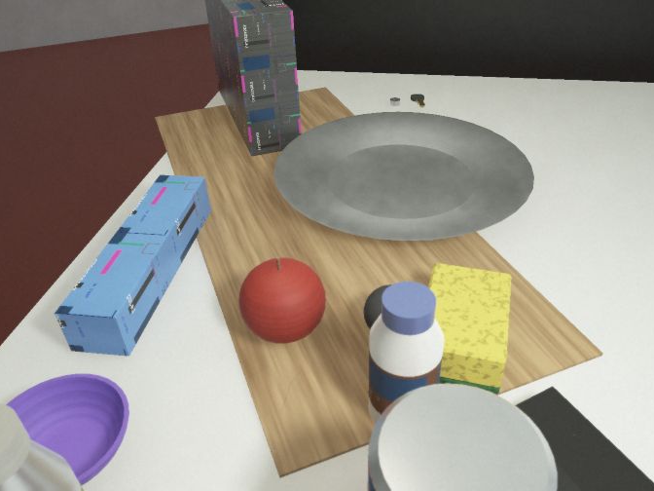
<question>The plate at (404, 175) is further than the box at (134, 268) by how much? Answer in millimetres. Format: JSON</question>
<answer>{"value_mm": 166}</answer>
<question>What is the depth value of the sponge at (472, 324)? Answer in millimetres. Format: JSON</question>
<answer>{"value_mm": 379}</answer>
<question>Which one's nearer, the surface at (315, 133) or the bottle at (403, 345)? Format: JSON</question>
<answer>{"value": "bottle at (403, 345)"}</answer>
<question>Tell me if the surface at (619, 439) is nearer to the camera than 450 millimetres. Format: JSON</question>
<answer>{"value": true}</answer>
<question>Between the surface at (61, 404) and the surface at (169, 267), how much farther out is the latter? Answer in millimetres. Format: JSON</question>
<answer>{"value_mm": 103}</answer>
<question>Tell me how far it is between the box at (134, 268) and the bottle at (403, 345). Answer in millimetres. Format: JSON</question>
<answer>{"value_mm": 228}</answer>
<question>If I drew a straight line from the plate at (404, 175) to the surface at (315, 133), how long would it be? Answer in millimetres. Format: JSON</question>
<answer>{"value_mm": 123}</answer>
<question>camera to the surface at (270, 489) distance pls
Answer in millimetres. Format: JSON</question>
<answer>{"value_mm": 330}</answer>
